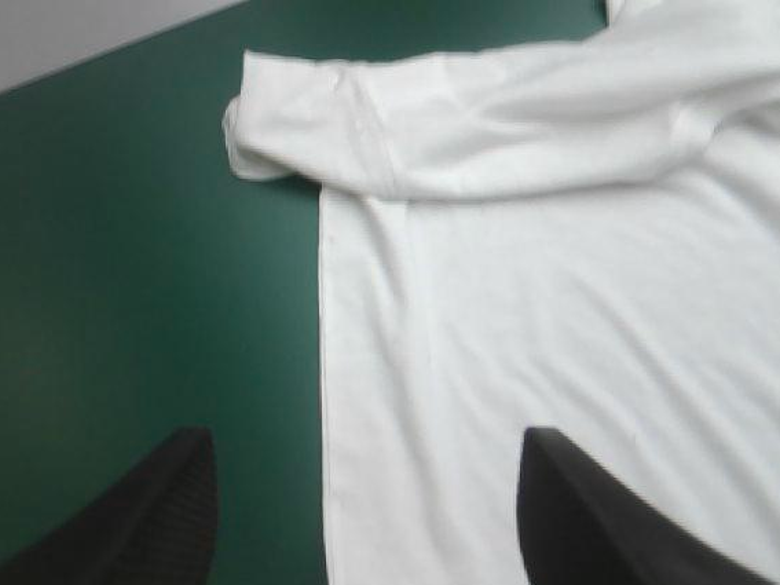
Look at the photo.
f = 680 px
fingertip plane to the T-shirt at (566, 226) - 35.4 centimeters
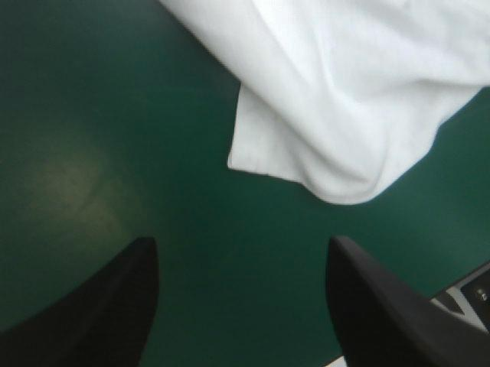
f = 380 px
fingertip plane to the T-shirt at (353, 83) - 8.1 centimeters
